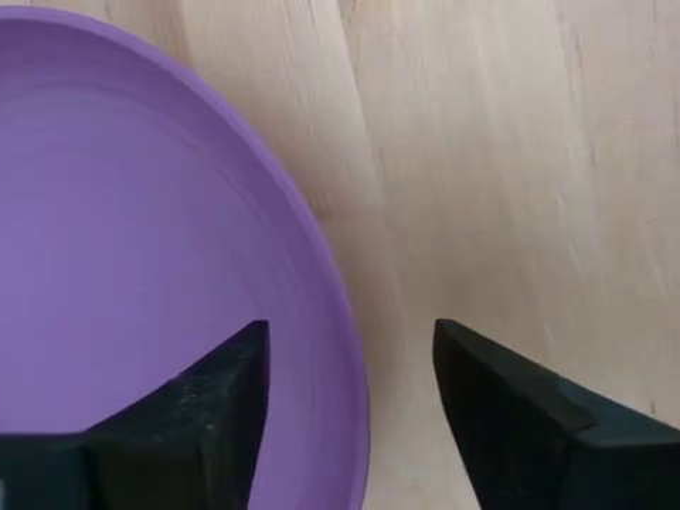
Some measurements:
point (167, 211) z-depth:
126 millimeters
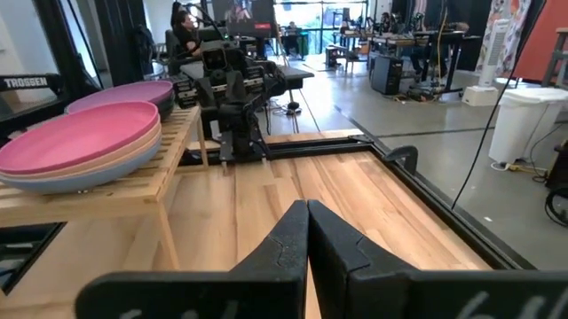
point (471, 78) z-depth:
4927 millimeters
